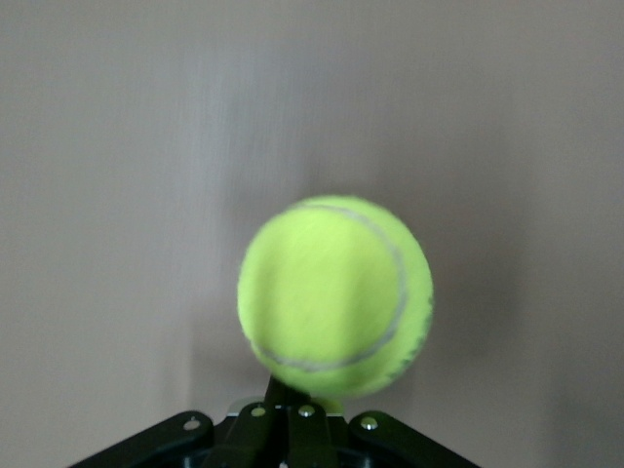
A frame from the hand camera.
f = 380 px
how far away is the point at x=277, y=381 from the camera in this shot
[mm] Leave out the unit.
140

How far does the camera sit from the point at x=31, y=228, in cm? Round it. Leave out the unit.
16

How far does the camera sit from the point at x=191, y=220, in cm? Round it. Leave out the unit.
16

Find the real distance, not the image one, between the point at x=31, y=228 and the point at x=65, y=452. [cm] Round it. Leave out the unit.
10

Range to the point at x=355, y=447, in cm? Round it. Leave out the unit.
11

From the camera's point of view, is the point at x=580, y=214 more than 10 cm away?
yes

